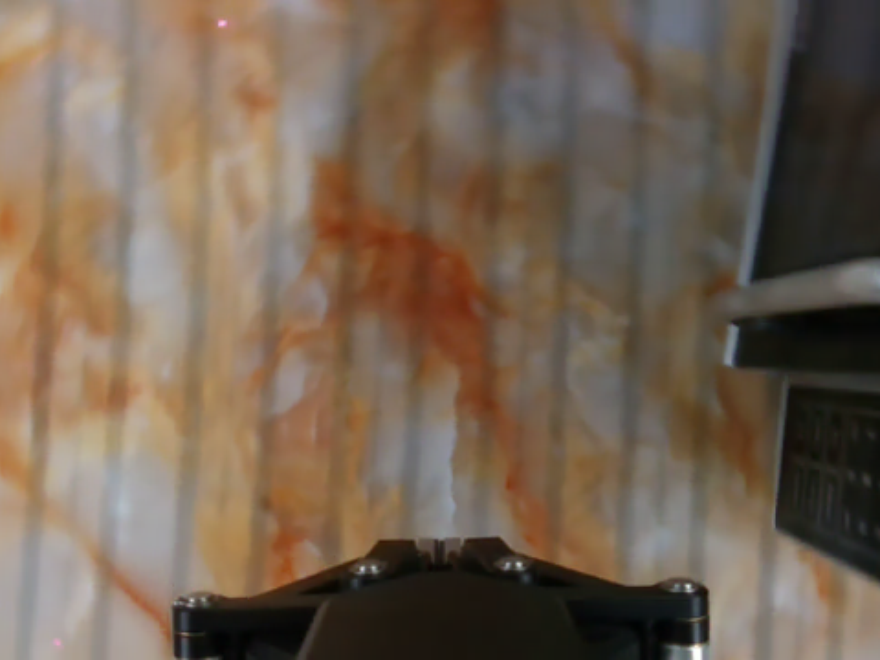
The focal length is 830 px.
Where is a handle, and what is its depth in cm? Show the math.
Position in the image: (868, 283)
Edges: (870, 259), (871, 305)
Size in pixels = √((871 − 870)² + (305 − 259)²) = 46 px
True size ≈ 1.4 cm
Distance = focal length × true size ÷ size in pixels = 830 × 1.4 ÷ 46 = 25.3 cm
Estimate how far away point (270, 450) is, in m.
0.46
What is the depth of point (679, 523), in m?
0.47
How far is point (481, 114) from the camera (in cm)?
46.7
